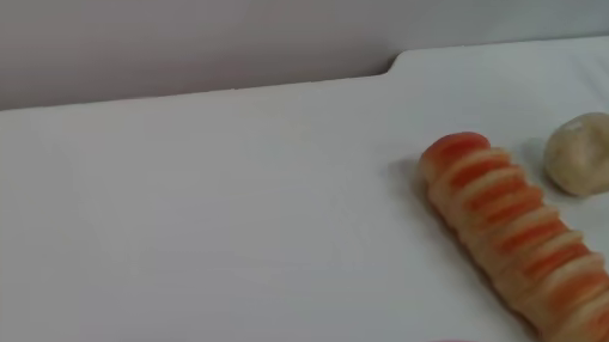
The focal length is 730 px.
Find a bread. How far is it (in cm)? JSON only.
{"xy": [521, 221], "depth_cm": 39.2}
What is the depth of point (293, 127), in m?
0.446
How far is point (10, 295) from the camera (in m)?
0.291
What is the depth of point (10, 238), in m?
0.311
